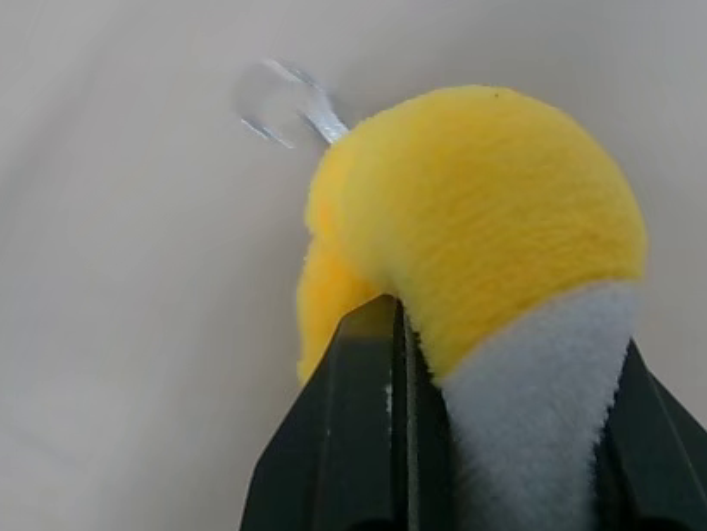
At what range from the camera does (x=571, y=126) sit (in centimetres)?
7.9

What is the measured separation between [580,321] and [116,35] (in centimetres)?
9.6

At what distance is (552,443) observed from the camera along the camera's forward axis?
0.06 meters

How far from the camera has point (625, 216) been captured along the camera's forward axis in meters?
0.07

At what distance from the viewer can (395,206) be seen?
7.7 centimetres

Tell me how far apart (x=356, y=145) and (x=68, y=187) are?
0.06 metres

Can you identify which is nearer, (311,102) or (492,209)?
(492,209)

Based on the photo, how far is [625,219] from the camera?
2.83 inches

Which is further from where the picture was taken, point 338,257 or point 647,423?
point 338,257

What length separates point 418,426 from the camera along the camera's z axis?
0.207ft

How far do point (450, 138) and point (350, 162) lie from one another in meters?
0.01

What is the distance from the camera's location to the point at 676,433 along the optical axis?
0.203 ft

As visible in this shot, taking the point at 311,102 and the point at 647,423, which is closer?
the point at 647,423

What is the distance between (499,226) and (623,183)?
18mm

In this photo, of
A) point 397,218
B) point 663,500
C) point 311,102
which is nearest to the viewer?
point 663,500

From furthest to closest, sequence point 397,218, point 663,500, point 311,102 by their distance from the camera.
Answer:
point 311,102
point 397,218
point 663,500

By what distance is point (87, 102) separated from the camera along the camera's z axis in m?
0.12

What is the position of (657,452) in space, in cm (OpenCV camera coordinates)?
(2.7, 1.7, 5.9)

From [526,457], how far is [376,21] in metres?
0.09

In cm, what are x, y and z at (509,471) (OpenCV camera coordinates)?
(1.4, 1.9, 6.1)

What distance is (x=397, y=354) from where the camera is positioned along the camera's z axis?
6.9 cm

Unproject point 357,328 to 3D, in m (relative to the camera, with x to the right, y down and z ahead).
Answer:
(0.001, 0.007, 0.075)
